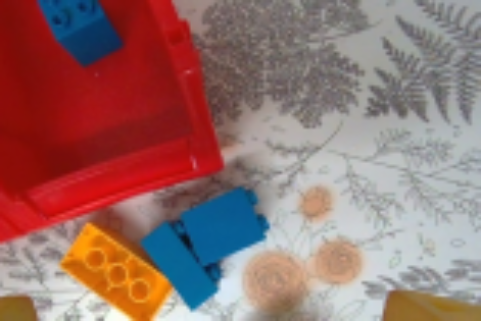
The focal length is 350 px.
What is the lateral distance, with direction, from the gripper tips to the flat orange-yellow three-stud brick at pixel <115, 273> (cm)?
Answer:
Probably 5.5 centimetres to the left.
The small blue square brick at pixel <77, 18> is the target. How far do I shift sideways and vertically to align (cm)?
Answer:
The move is 7.3 centimetres to the left and 7.1 centimetres up.
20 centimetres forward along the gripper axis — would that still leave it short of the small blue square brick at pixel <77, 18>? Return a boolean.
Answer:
False
